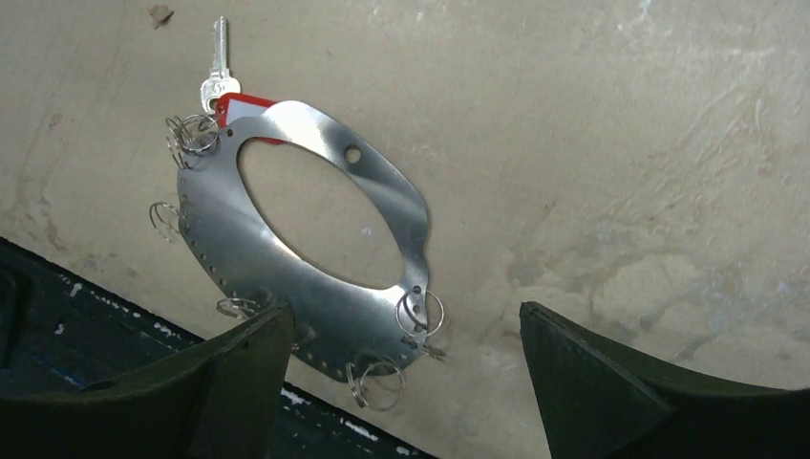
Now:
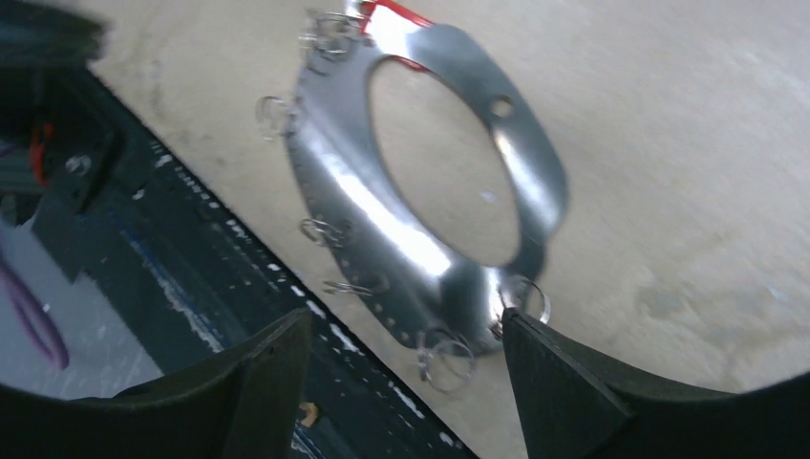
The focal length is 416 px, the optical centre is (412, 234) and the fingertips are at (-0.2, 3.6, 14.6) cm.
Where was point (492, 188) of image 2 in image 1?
[368, 223]
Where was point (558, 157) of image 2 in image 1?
[411, 183]
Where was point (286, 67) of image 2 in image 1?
[164, 173]
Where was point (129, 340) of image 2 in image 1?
out of view
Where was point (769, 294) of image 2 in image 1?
[596, 239]
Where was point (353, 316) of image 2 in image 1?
[292, 372]
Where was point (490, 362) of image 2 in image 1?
[415, 369]
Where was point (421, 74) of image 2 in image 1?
[281, 145]
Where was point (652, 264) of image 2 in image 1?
[509, 244]
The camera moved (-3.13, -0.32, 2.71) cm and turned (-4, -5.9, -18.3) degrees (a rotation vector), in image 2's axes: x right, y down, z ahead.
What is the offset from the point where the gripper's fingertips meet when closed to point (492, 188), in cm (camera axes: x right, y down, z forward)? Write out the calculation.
Same point in image 1: (368, 223)
Lens distortion: small
Corrected for the turn = (368, 223) rotated by (4, 5.9, 18.3) degrees = (420, 188)
Parallax in x = 420 - 492 = -72 px
Pixels from centre = 420 - 412 = 8 px
Depth = (focal length * move right - pixels from centre * move ahead) / parallax = (416 * (-3.13) - 8 * 2.71) / (-72) = (-1302.08 - 21.68) / (-72) = -1323.76 / (-72) = 18.4 cm
Right of the camera = (x - centre x) * depth / focal length = (492 - 412) * 18.4 / 416 = 3.5 cm
Down from the camera = (y - centre y) * depth / focal length = (188 - 234) * 18.4 / 416 = -2.0 cm
From the fingertips = (right, down, depth) - fingertips = (3.5, -2.0, 18.4) - (-0.2, 3.6, 14.6) = (3.7, -5.6, 3.8) cm
Between the fingers? no
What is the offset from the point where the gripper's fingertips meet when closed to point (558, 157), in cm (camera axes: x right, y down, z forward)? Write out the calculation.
Same point in image 1: (411, 183)
Lens distortion: small
Corrected for the turn = (411, 183) rotated by (4, 5.9, 18.3) degrees = (475, 162)
Parallax in x = 475 - 558 = -83 px
Pixels from centre = 475 - 412 = 63 px
Depth = (focal length * move right - pixels from centre * move ahead) / parallax = (416 * (-3.13) - 63 * 2.71) / (-83) = (-1302.08 - 170.73) / (-83) = -1472.81 / (-83) = 17.7 cm
Right of the camera = (x - centre x) * depth / focal length = (558 - 412) * 17.7 / 416 = 6.2 cm
Down from the camera = (y - centre y) * depth / focal length = (157 - 234) * 17.7 / 416 = -3.3 cm
From the fingertips = (right, down, depth) - fingertips = (6.2, -3.3, 17.7) - (-0.2, 3.6, 14.6) = (6.4, -6.9, 3.1) cm
Between the fingers? no
